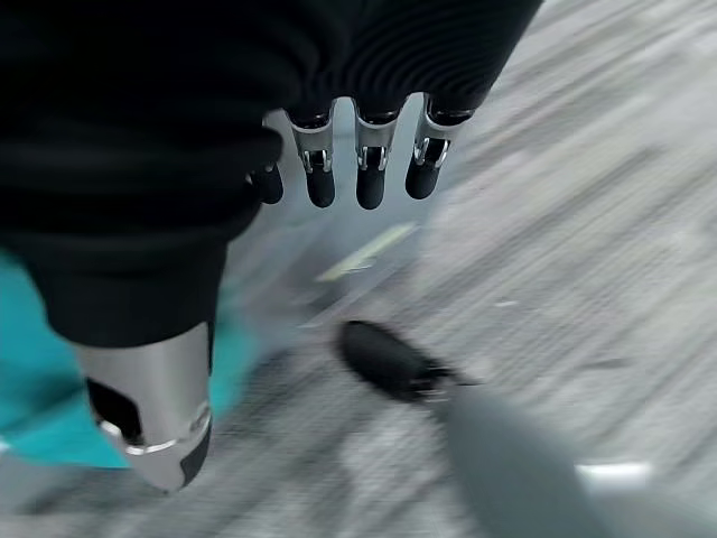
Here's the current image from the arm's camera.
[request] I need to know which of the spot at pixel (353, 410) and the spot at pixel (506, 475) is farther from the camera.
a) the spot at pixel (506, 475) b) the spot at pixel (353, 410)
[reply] b)
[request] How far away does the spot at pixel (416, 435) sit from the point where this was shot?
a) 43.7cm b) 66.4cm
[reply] a)
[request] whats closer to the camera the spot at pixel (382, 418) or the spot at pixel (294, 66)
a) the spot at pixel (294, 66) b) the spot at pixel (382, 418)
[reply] a)
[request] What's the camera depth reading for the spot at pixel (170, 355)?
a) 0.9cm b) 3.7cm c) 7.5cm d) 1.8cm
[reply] c)
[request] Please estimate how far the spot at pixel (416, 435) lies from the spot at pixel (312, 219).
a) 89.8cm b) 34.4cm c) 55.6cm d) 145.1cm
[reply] b)
